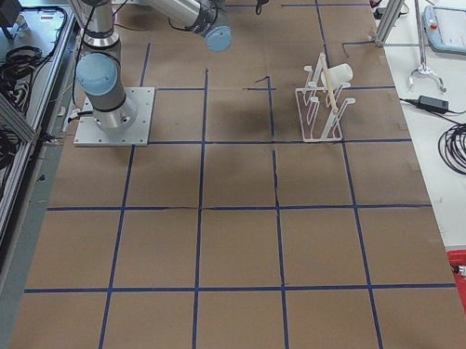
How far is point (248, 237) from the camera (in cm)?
101.5
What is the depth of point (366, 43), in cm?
140.3
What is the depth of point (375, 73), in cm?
132.8
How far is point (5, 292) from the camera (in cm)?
169.5
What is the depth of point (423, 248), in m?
0.988
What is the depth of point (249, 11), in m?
1.516
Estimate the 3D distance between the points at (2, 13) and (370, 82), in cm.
230.4
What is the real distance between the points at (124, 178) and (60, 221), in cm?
22.2
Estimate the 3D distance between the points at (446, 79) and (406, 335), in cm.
103.5
